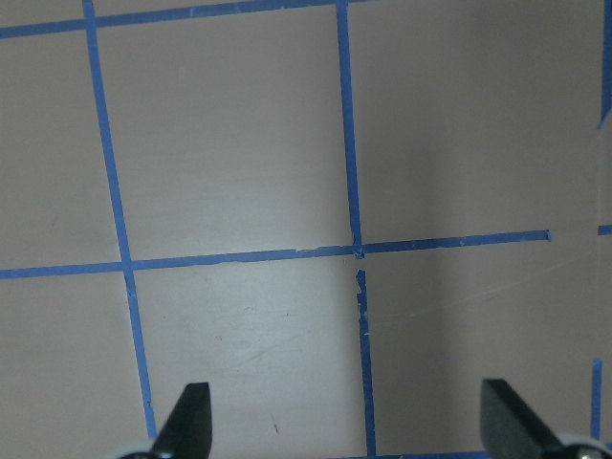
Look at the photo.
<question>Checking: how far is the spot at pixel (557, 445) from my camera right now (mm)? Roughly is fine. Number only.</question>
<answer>110</answer>
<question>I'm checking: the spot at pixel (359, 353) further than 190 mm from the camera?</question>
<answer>Yep</answer>
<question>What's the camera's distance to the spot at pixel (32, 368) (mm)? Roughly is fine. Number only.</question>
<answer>483</answer>
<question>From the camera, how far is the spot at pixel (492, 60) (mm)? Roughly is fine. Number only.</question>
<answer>413</answer>
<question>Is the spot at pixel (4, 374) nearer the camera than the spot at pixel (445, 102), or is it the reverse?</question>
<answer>spot at pixel (445, 102)</answer>
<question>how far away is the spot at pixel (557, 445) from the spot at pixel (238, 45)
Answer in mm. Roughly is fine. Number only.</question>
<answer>406</answer>
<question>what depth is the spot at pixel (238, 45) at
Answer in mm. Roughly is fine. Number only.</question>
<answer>419</answer>
